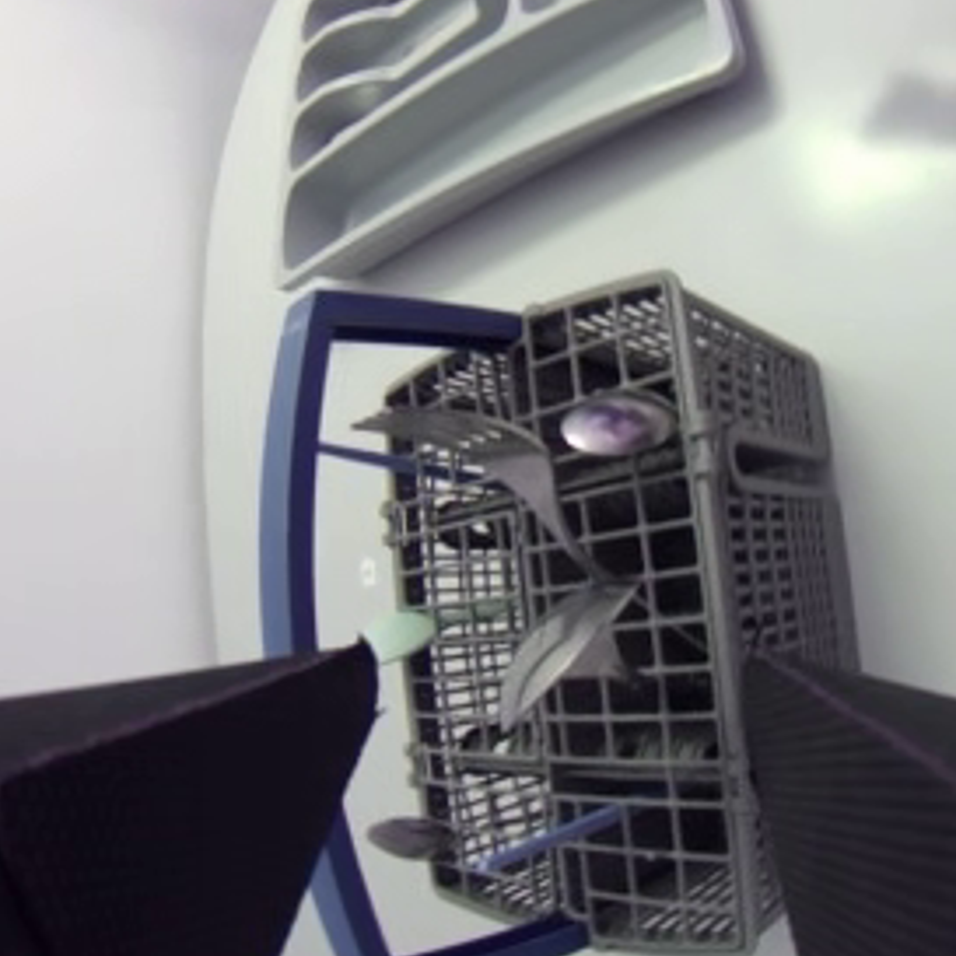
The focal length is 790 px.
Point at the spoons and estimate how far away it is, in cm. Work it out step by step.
Location: (607, 418)
Edge pixels: (562, 425), (670, 425)
Size in the image = 670 - 562 = 108 px
True size ~ 3.3 cm
Depth = focal length * true size / size in the image = 790 * 3.3 / 108 = 24.1 cm
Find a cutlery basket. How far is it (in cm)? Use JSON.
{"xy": [779, 520], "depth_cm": 27.3}
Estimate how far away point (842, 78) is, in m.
0.336
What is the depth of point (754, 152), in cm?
36.4
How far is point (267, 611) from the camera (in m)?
0.192
